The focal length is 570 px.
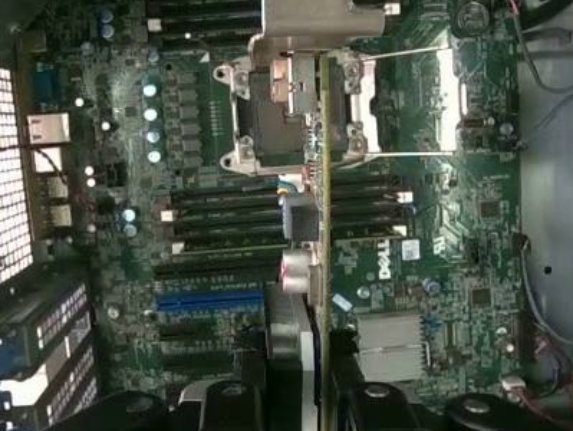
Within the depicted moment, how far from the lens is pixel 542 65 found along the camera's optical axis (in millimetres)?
379

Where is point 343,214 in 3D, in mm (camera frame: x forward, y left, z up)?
(365, -36, 1)

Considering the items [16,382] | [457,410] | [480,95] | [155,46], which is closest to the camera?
[457,410]

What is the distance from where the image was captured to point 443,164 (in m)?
0.37

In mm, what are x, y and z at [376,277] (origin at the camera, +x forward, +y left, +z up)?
(378, -59, -41)

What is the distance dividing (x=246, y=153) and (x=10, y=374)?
0.18 m

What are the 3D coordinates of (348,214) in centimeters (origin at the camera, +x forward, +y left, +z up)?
(36.5, -3.9, 0.1)

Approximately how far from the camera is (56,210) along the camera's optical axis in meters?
0.34

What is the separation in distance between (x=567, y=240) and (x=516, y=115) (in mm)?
100

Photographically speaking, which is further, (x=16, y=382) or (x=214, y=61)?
(x=214, y=61)

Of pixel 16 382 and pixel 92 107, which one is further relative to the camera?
pixel 92 107

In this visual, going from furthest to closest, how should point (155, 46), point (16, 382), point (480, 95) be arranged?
point (480, 95), point (155, 46), point (16, 382)

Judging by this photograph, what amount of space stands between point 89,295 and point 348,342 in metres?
0.26

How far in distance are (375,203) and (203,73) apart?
136 mm

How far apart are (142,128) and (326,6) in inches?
9.79

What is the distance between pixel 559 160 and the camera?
38.9 centimetres

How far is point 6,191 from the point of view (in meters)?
0.29

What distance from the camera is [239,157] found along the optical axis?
13.98 inches

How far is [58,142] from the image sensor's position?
0.33m

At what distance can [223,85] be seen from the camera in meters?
0.35

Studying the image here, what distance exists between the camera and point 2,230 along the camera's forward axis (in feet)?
0.94

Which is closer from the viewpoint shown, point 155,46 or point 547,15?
point 155,46

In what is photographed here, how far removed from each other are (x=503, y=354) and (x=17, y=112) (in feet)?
1.13
